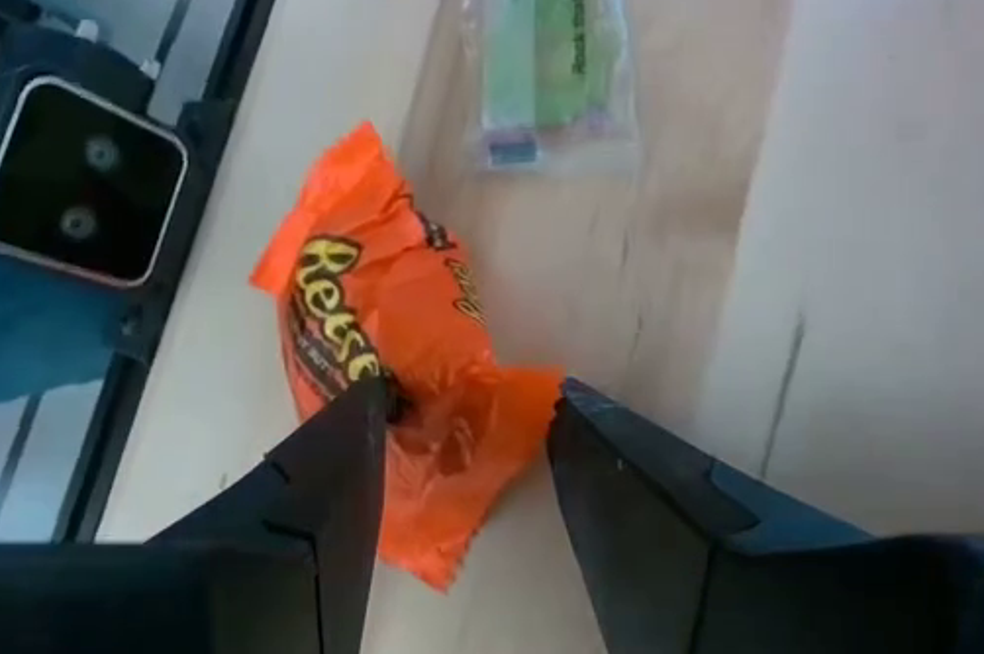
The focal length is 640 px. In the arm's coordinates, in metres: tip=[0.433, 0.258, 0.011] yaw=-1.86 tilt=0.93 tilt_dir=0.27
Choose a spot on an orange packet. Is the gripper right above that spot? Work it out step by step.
Orange packet: pixel (367, 310)
Going straight down, the gripper lands at: (485, 416)
Error right in the picture: about -0.014 m
Error up in the picture: about 0.018 m
Picture right, in the arm's axes = (cos(yaw), sin(yaw)) = (cos(-1.86), sin(-1.86)) = (-0.285, -0.958)
Picture up, in the arm's axes = (-sin(yaw), cos(yaw)) = (0.958, -0.285)
Move = error right * picture right + error up * picture up = -0.014 * (-0.285, -0.958) + 0.018 * (0.958, -0.285) = (0.021, 0.008) m
Target = tip + move = (0.433, 0.258) + (0.021, 0.008) = (0.454, 0.266) m
Distance to move = sqrt(0.021^2 + 0.008^2) = 0.022 m
Lined up (within 0.02 m)? 0.022 >= 0.02, so no
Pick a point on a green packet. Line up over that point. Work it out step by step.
Green packet: pixel (553, 46)
Going straight down, the gripper lands at: (485, 416)
Error right in the picture: about 0.017 m
Error up in the picture: about 0.075 m
Picture right, in the arm's axes = (cos(yaw), sin(yaw)) = (cos(-1.86), sin(-1.86)) = (-0.285, -0.958)
Picture up, in the arm's axes = (-sin(yaw), cos(yaw)) = (0.958, -0.285)
Move = error right * picture right + error up * picture up = 0.017 * (-0.285, -0.958) + 0.075 * (0.958, -0.285) = (0.067, -0.038) m
Target = tip + move = (0.433, 0.258) + (0.067, -0.038) = (0.500, 0.220) m
Distance to move = sqrt(0.067^2 + (-0.038)^2) = 0.077 m
Already lined up (within 0.02 m)? 0.077 >= 0.02, so no
